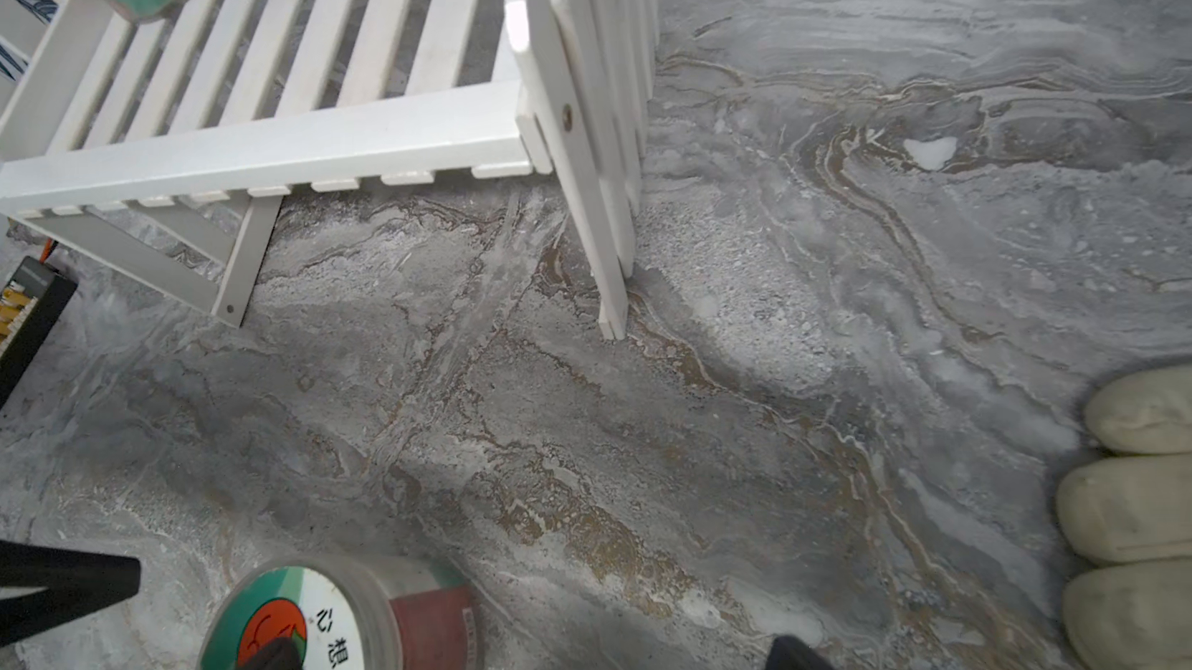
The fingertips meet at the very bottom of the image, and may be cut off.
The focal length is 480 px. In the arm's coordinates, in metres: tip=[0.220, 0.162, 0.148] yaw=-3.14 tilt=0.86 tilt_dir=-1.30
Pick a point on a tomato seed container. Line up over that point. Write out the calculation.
Tomato seed container: pixel (376, 618)
Spot straight below the gripper: (634, 621)
Error right in the image ≈ -0.084 m
Error up in the image ≈ 0.003 m
Image right, in the arm's axes = (cos(yaw), sin(yaw)) = (cos(-3.14), sin(-3.14)) = (-1.000, -0.002)
Image up, in the arm's axes = (-sin(yaw), cos(yaw)) = (0.002, -1.000)
Move = error right × image right + error up × image up = -0.084 × (-1.000, -0.002) + 0.003 × (0.002, -1.000) = (0.084, -0.003) m
Goal = tip + move = (0.220, 0.162) + (0.084, -0.003) = (0.304, 0.159) m
Distance to move = √(0.084² + (-0.003)²) = 0.084 m
Lined up already (within 0.02 m)? 0.084 ≥ 0.02, so no
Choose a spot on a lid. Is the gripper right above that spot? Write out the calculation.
Lid: pixel (285, 603)
Spot straight below the gripper: (634, 621)
Error right in the image ≈ -0.120 m
Error up in the image ≈ 0.007 m
Image right, in the arm's axes = (cos(yaw), sin(yaw)) = (cos(-3.14), sin(-3.14)) = (-1.000, -0.002)
Image up, in the arm's axes = (-sin(yaw), cos(yaw)) = (0.002, -1.000)
Move = error right × image right + error up × image up = -0.120 × (-1.000, -0.002) + 0.007 × (0.002, -1.000) = (0.120, -0.007) m
Goal = tip + move = (0.220, 0.162) + (0.120, -0.007) = (0.340, 0.155) m
Distance to move = √(0.120² + (-0.007)²) = 0.120 m
Lined up (within 0.02 m)? 0.120 ≥ 0.02, so no
